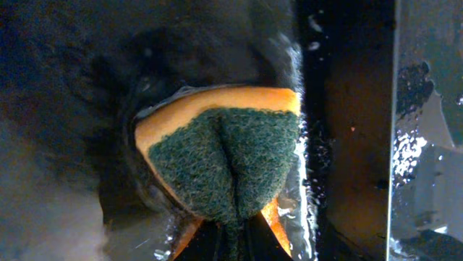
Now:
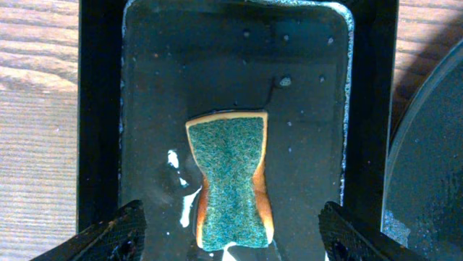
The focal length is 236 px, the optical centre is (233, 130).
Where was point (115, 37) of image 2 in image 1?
out of view
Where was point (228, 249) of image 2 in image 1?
out of view
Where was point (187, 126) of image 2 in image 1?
moved
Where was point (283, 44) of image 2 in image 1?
out of view
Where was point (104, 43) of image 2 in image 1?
out of view
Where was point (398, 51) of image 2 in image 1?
out of view
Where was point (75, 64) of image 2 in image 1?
out of view
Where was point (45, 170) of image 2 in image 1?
out of view
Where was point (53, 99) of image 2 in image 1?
out of view
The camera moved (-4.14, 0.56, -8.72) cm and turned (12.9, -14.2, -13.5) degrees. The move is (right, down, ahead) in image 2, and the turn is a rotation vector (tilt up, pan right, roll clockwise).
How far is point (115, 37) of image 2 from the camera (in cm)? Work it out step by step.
Match in image 1: out of view, so can't triangulate
Depth by eye ≈ 16.4 cm
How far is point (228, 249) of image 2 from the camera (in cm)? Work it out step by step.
Match in image 1: out of view, so can't triangulate
Depth by eye ≈ 18.4 cm
